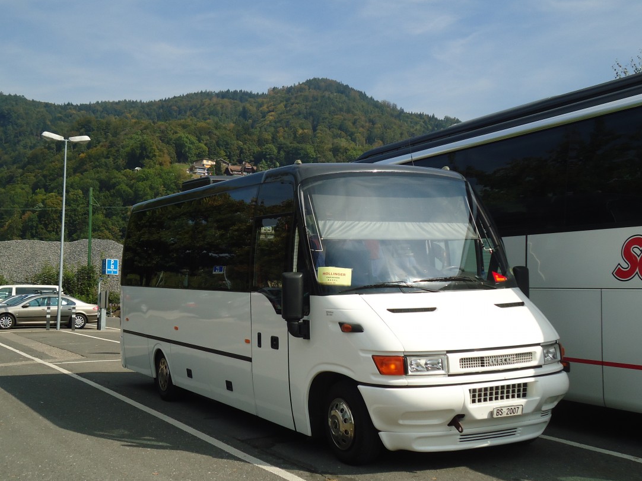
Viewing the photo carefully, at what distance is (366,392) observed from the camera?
5750 millimetres

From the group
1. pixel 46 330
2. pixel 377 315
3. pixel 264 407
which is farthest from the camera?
pixel 46 330

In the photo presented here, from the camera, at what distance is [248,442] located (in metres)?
7.37

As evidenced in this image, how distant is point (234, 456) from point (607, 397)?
12.5 ft

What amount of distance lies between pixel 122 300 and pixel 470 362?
7676 millimetres

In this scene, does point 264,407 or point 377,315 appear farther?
point 264,407

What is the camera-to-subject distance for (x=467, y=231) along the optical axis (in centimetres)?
699

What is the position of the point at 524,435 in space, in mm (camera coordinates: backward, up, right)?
(-6096, -1671, 1739)

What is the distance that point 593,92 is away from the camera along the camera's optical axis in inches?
311

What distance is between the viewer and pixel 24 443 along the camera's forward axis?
7.34m

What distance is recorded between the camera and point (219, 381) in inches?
329

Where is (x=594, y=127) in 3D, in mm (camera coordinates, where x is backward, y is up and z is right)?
(-7761, 1223, 2965)

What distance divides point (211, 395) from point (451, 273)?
3622 mm

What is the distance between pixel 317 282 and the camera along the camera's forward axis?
6.36m

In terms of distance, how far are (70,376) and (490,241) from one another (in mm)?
9099

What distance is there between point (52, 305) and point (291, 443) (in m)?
26.2

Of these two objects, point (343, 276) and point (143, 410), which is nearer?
point (343, 276)

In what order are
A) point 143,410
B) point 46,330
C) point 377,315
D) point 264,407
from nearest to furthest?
1. point 377,315
2. point 264,407
3. point 143,410
4. point 46,330

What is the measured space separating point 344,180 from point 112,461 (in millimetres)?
3405

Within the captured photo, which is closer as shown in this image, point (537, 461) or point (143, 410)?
point (537, 461)

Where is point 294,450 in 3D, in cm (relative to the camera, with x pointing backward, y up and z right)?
(-692, -204, -26)

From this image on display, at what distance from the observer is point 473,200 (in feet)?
24.0

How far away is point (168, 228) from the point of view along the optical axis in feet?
34.0
